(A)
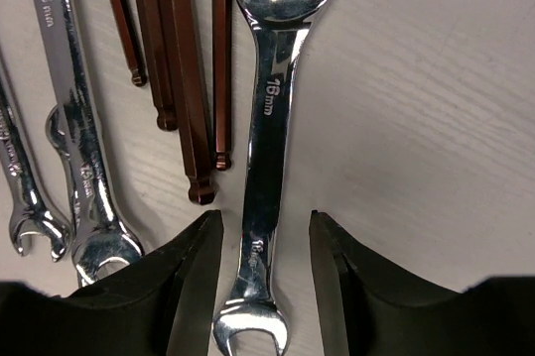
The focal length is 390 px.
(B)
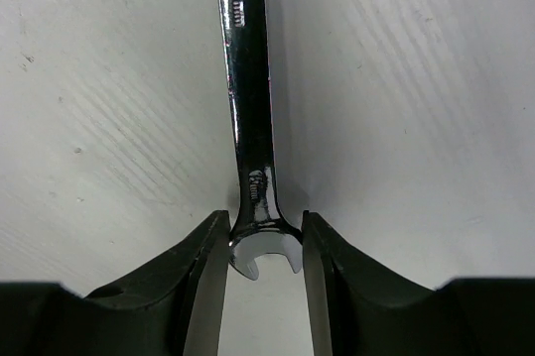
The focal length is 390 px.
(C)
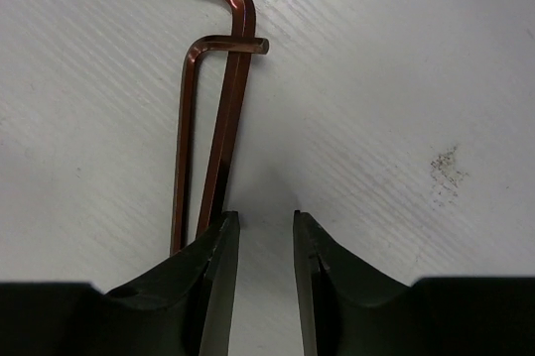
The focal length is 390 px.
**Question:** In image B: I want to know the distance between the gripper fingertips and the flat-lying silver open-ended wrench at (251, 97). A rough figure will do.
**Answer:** 5 cm

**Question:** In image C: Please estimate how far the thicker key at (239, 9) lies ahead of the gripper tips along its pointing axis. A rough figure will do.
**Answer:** 4 cm

